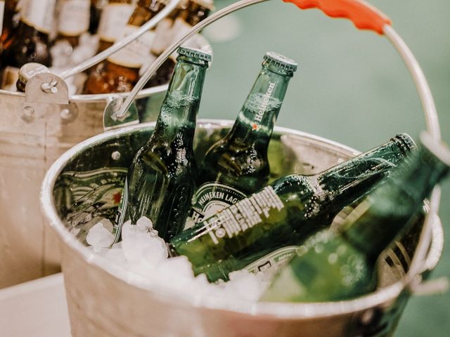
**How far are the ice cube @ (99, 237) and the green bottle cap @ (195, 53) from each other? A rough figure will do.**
18 cm

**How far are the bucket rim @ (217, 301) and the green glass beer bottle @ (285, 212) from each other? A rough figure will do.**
15 cm

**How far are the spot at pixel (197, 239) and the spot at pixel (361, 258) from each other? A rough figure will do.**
13 cm

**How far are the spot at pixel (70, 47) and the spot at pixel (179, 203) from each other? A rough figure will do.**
30 cm

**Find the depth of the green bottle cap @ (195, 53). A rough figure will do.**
60 cm

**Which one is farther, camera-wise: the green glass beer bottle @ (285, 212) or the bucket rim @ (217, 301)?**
the green glass beer bottle

